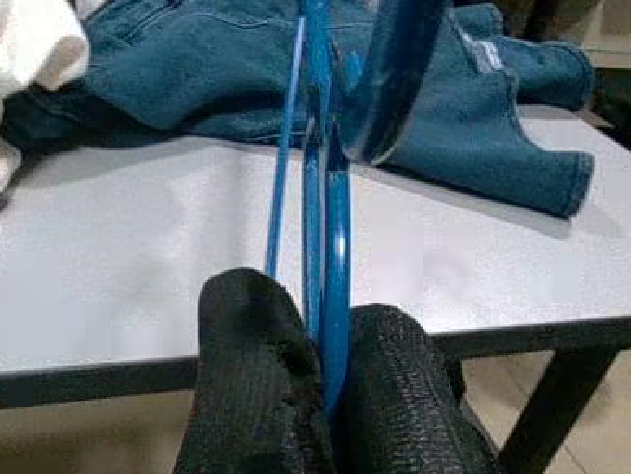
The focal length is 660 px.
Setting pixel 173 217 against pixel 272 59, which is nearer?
pixel 173 217

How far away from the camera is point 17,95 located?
285 millimetres

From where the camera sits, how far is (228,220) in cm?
29.0

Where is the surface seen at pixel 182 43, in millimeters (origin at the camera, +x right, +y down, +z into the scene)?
(-70, -102, 348)

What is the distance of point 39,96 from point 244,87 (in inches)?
4.34

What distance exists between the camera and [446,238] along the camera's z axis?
1.036 feet

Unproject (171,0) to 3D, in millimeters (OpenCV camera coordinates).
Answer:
(-95, -154, 432)

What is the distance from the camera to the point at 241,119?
350mm

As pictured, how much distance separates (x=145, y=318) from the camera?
231 mm

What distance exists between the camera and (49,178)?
292 mm

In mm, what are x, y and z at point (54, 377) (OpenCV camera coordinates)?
(-84, 45, 204)

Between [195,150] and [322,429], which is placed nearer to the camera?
[322,429]

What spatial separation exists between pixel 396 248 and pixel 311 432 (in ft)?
0.79

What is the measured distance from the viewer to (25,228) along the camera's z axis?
26.0 centimetres

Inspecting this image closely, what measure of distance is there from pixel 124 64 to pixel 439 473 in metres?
0.30

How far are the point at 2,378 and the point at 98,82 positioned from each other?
0.16m

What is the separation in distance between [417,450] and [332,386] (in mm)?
16

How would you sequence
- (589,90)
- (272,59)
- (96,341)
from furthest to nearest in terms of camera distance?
1. (589,90)
2. (272,59)
3. (96,341)

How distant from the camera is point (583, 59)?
49.3 centimetres

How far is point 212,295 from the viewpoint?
0.286 feet

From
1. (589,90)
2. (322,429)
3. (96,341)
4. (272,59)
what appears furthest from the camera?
(589,90)

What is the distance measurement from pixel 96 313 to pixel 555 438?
1.158 ft

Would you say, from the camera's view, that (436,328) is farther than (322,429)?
Yes
